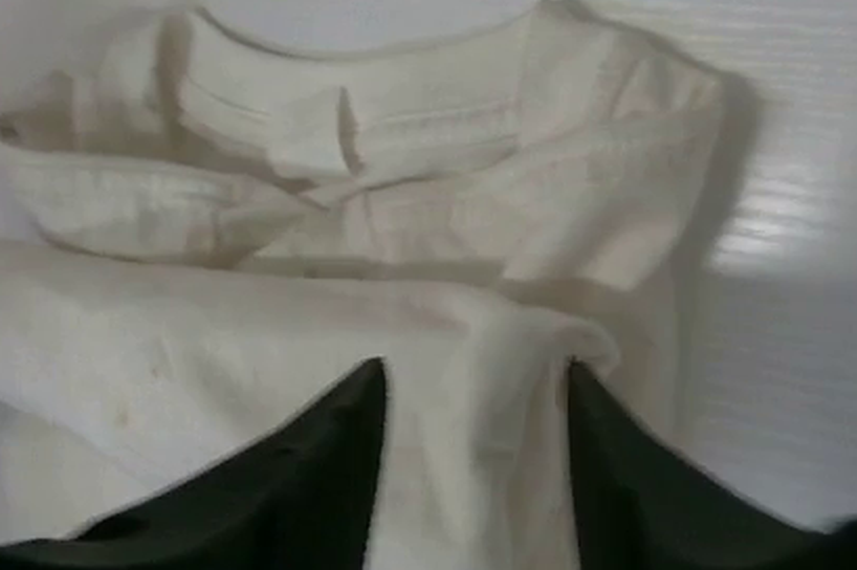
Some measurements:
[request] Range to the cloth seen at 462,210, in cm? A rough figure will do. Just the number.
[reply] 22
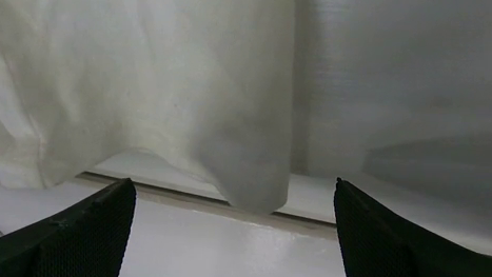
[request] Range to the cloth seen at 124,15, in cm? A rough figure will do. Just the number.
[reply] 15
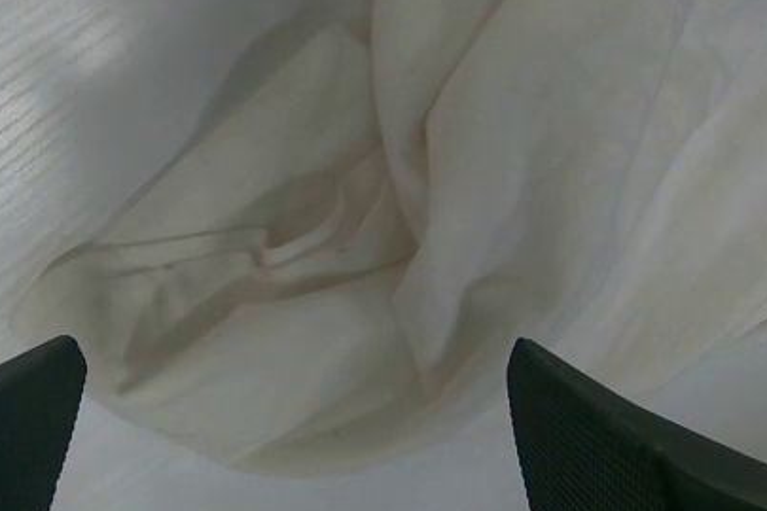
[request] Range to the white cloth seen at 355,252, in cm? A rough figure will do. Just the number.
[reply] 25
